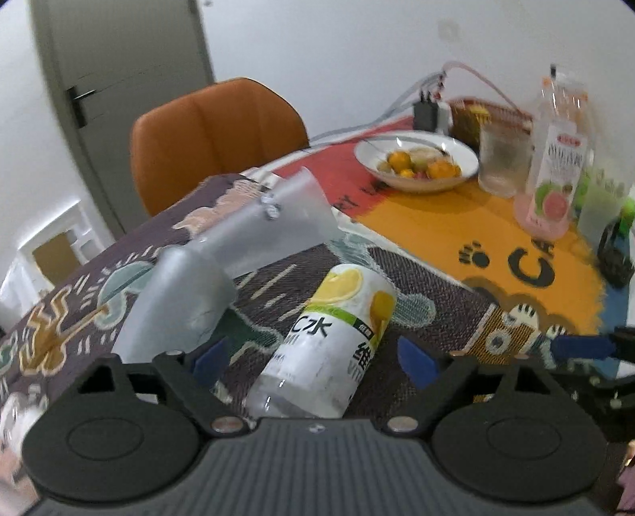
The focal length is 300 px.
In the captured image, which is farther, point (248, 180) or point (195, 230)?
point (248, 180)

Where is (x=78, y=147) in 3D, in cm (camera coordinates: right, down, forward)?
(-118.5, -56.4, 105.1)

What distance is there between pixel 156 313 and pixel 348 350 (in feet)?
0.486

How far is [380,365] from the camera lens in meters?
0.220

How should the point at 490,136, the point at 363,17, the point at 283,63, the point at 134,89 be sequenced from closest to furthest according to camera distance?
the point at 490,136 < the point at 363,17 < the point at 283,63 < the point at 134,89

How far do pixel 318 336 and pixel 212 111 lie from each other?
0.709 metres

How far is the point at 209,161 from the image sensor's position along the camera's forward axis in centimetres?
69.5

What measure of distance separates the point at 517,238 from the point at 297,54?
996 mm

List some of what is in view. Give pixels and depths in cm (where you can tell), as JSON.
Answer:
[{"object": "grey door", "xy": [118, 78], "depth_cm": 103.5}, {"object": "dark handle", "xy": [76, 104]}, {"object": "orange padded chair", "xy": [214, 130], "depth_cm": 69.2}]

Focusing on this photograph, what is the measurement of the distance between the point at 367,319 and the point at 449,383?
121mm

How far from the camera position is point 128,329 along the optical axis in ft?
0.637

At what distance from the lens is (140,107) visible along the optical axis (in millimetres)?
1206

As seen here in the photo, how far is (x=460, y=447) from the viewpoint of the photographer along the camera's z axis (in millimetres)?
47

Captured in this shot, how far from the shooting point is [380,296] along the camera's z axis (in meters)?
0.208

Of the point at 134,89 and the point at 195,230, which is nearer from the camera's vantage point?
the point at 195,230

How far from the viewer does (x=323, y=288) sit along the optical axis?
0.217 meters

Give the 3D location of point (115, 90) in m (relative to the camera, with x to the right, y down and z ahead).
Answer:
(-1.004, -0.844, 1.059)

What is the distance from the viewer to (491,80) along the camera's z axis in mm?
525
